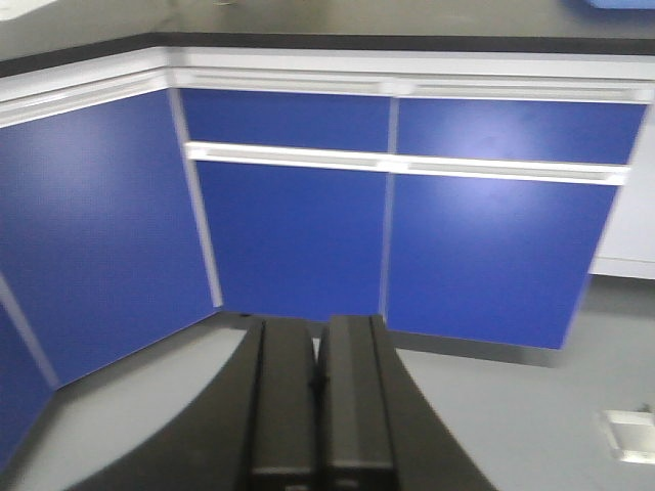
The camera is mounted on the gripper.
Judging by depth only, is the spot at pixel (651,375) nearer to the viewer than the spot at pixel (42,323)?
A. Yes
B. No
B

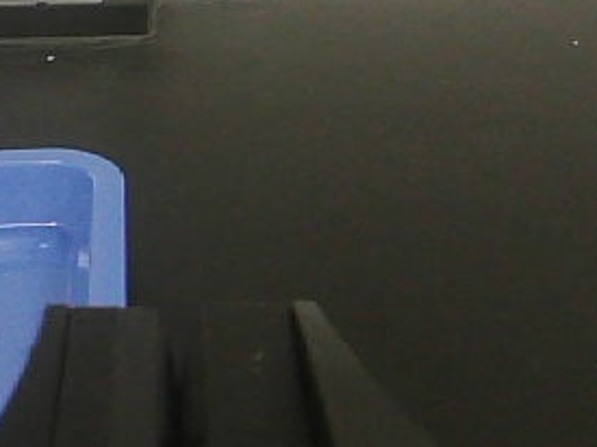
Judging by depth only, is the spot at pixel (18,428) nearer to the viewer than the spot at pixel (493,402)?
A. No
B. Yes
B

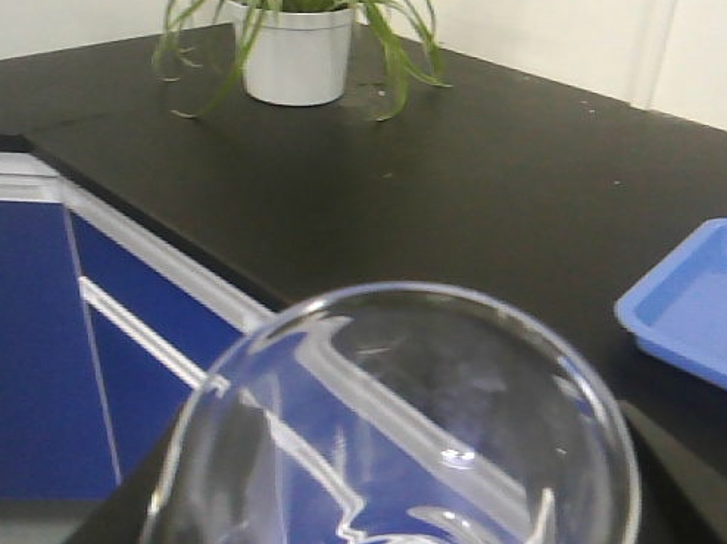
Judging by depth only, is the spot at pixel (602,177) nearer to the viewer than the spot at pixel (19,3)?
A. Yes
B. No
A

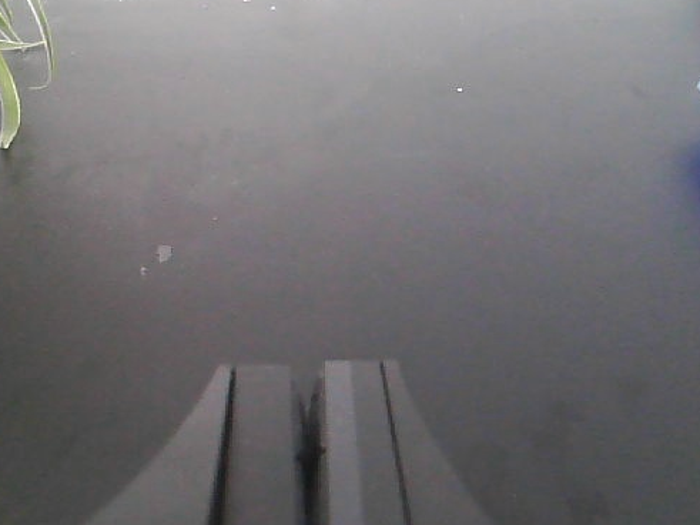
Judging by depth only, is the spot at pixel (220,14) nearer to the viewer than the spot at pixel (210,498)?
A. Yes
B. No
B

